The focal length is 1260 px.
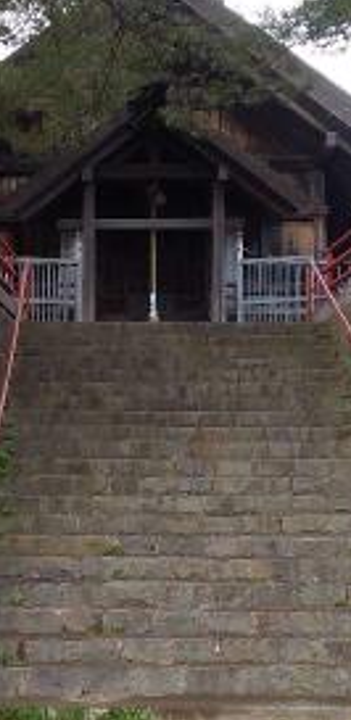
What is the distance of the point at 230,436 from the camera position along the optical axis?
12.3m

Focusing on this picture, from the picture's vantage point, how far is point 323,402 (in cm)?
1311

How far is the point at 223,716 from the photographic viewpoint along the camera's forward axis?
7765 mm

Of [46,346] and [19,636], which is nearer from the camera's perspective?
[19,636]

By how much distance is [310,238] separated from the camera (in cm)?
2302

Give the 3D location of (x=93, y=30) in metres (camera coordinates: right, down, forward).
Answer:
(-1.03, -4.12, 15.84)

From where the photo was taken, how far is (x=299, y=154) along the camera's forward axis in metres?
23.1

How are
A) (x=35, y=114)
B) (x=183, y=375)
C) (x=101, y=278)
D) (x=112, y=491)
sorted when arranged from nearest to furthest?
(x=112, y=491) < (x=183, y=375) < (x=35, y=114) < (x=101, y=278)

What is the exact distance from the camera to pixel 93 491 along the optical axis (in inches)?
435

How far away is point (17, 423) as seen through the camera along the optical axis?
12544 millimetres

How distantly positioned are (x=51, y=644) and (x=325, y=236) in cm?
1594

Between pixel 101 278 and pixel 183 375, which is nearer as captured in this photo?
pixel 183 375

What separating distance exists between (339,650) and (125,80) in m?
9.64

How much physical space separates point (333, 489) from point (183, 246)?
12500 mm

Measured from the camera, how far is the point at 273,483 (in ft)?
36.6

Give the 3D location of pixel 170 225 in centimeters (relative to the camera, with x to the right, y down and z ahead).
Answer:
(-10, -232, 2185)

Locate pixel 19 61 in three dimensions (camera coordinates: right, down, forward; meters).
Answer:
(-2.05, -3.93, 16.65)

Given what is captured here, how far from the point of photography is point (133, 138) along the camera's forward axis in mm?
21263

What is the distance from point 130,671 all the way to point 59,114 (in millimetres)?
9995

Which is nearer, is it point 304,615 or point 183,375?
point 304,615

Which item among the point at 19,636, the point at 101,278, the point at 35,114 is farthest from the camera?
the point at 101,278

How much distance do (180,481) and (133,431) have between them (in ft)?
4.11

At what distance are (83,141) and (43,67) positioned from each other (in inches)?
114
